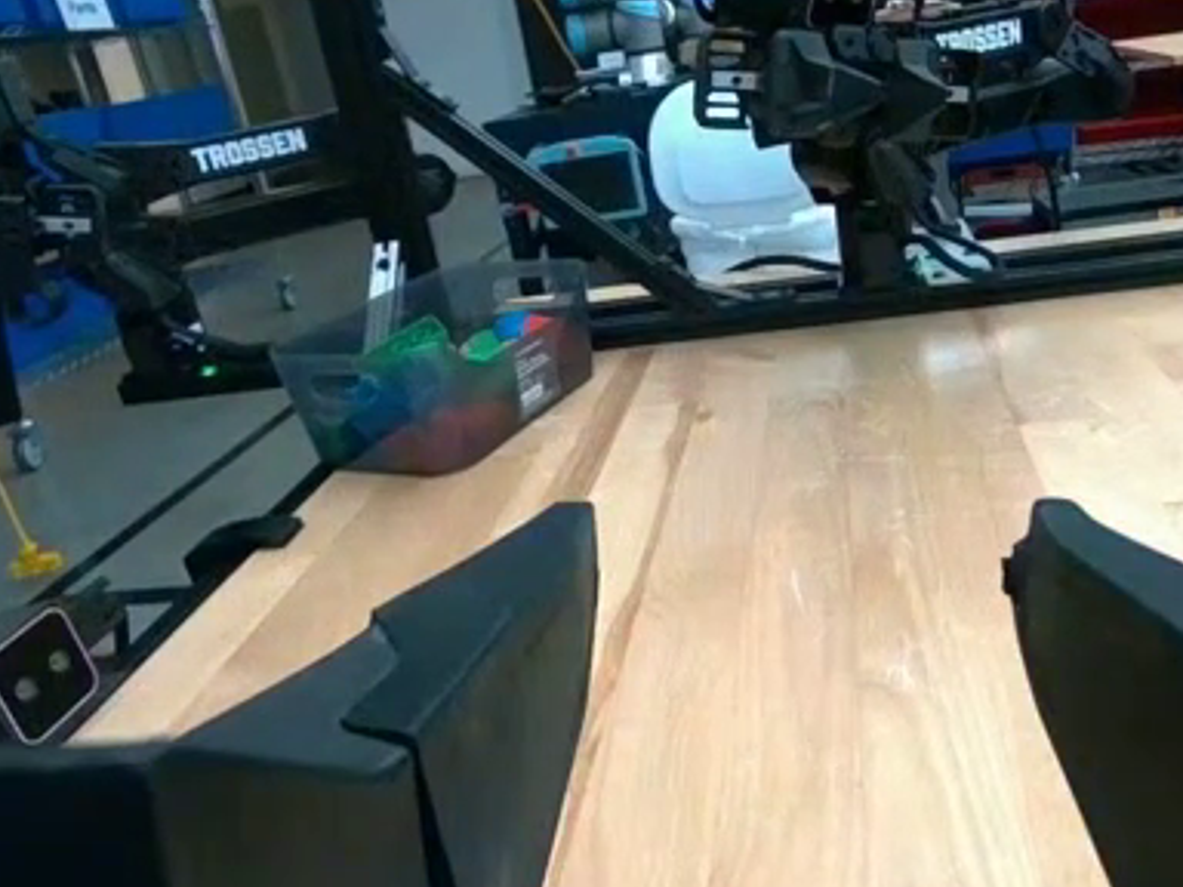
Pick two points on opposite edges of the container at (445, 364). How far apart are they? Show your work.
Physical span ≈ 20.0 cm
Edges: (312, 435), (584, 305)
Span in pixels = √((584 − 312)² + (435 − 305)²) = 301 px
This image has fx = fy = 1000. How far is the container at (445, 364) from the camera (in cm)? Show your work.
Depth = focal length × physical span ÷ span in pixels = 1000 × 20.0 ÷ 301 = 66.4 cm
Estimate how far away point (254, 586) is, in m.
0.512
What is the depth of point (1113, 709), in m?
0.085
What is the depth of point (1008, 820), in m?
0.297
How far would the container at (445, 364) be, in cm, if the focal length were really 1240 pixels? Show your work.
Depth = focal length × physical span ÷ span in pixels = 1240 × 20.0 ÷ 301 = 82.4 cm
